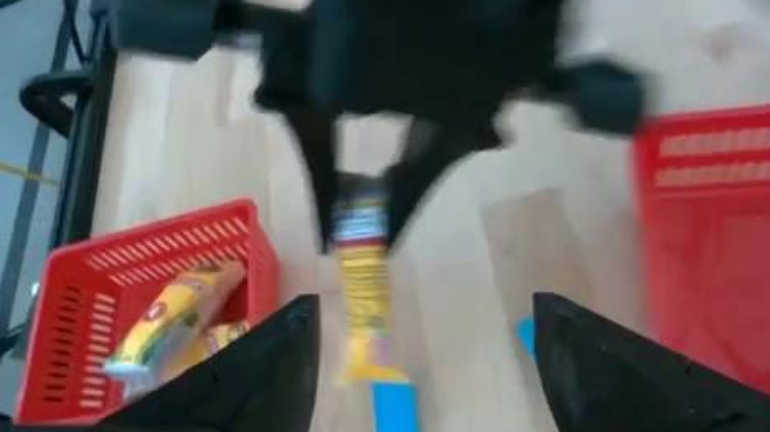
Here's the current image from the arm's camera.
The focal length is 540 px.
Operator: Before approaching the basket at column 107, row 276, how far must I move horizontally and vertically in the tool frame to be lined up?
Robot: It's 7.6in to the left and 4.2in down.
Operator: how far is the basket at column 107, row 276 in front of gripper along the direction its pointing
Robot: Around 9.2in forward.
